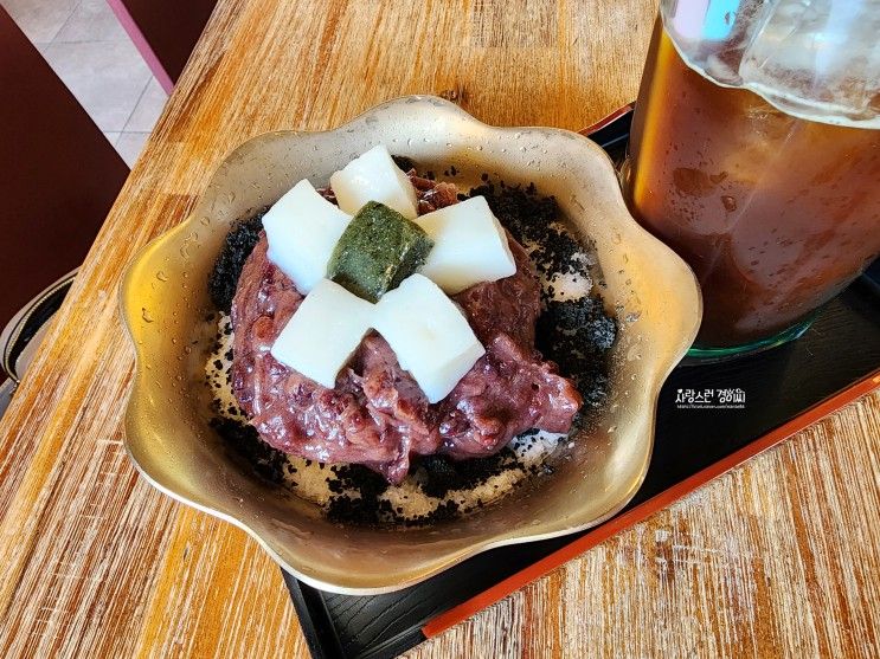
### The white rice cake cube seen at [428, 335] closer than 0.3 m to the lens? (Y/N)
Y

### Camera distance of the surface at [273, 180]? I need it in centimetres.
29.0 cm

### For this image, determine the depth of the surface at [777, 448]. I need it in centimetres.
26.1 cm

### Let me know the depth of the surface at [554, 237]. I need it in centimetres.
28.9 cm

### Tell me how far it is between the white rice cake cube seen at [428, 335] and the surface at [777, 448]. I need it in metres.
0.112 m

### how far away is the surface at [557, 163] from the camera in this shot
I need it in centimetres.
28.6 cm

